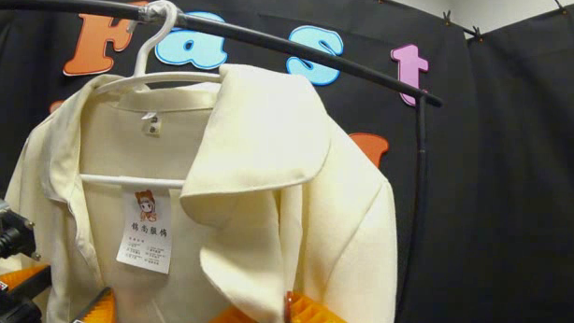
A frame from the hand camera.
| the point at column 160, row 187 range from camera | 244 mm |
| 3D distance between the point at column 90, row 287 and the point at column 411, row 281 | 457 mm |
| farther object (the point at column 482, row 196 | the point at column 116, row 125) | The point at column 482, row 196 |
